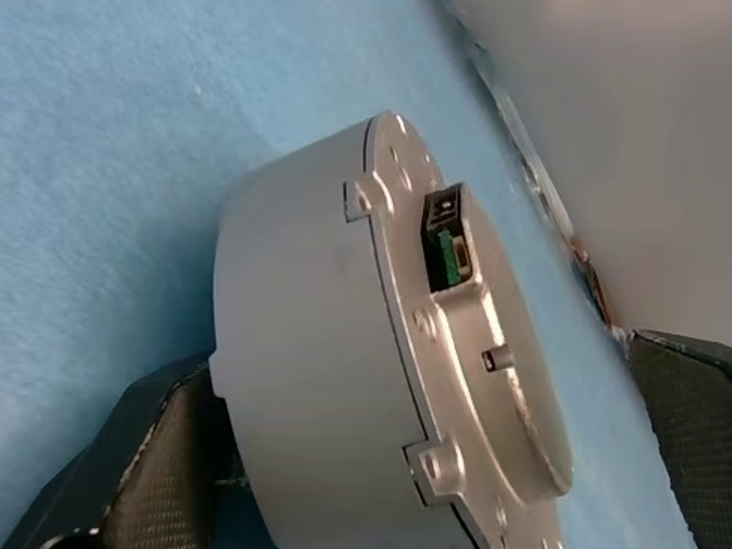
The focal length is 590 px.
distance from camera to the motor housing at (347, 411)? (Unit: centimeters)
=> 7.3
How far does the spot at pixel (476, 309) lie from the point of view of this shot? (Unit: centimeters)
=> 8.4
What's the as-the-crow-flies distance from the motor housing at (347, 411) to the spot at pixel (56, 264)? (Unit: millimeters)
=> 50
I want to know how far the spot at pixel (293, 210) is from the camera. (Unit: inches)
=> 3.4
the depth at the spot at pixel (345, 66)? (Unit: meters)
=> 0.206
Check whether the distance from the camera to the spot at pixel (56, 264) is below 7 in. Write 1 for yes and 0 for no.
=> 1
